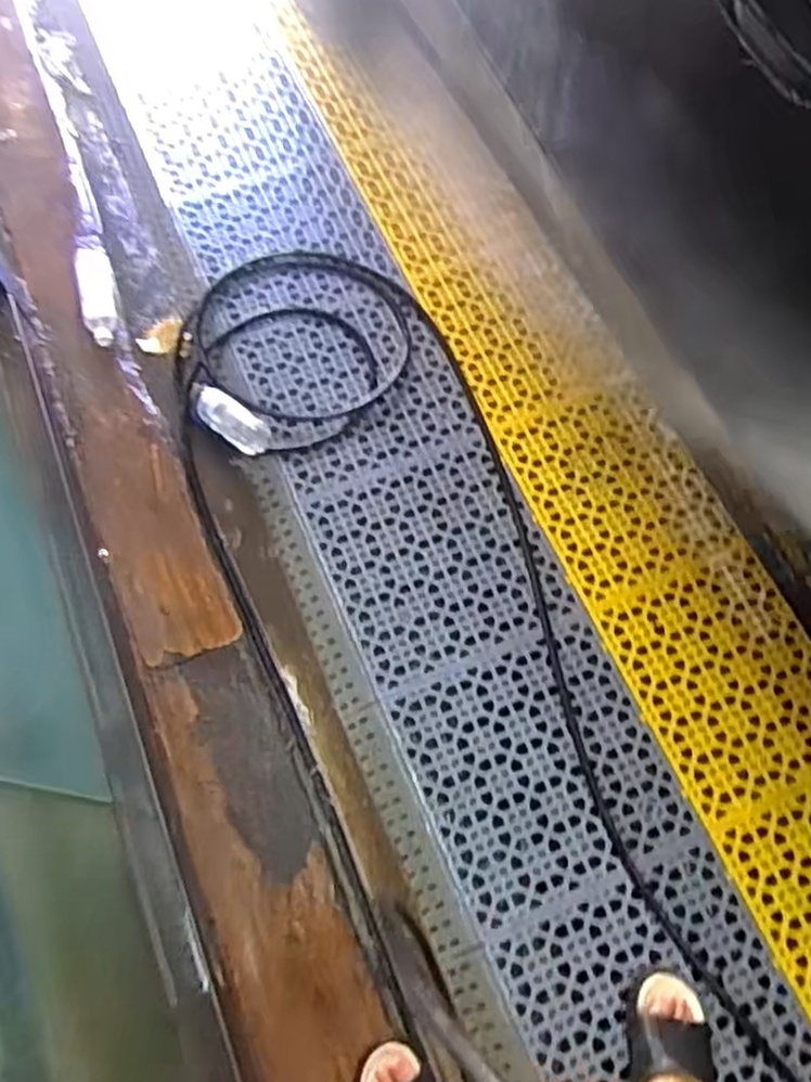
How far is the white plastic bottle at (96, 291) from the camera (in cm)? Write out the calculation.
Endpoints: (90, 247), (106, 348)
Real span ≈ 17.9 cm
Apparent span = sqrt((106 - 90)^2 + (348 - 247)^2) = 102 px
Focal length ≈ 820 px
Depth = focal length * real span / apparent span = 820 * 17.9 / 102 = 143.9 cm
